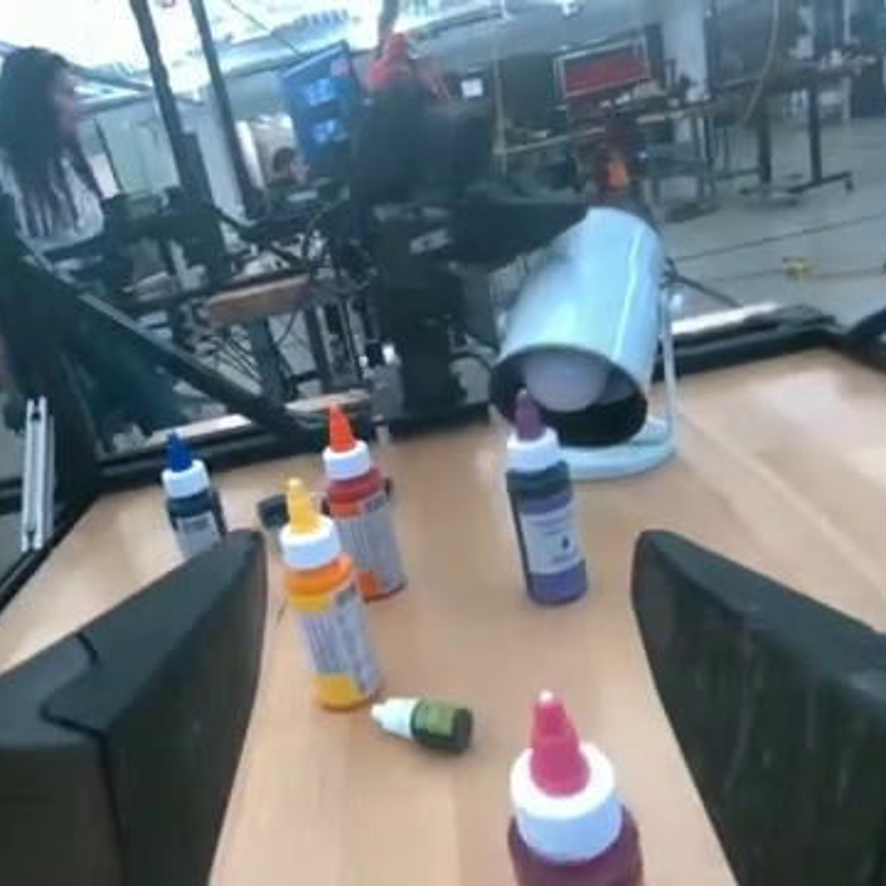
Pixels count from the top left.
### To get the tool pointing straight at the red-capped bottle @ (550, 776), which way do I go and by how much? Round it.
3 centimeters right / 9 centimeters down

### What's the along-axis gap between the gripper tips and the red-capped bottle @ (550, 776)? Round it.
6 centimeters

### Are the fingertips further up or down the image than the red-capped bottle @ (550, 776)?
up

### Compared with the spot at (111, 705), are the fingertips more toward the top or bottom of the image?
top

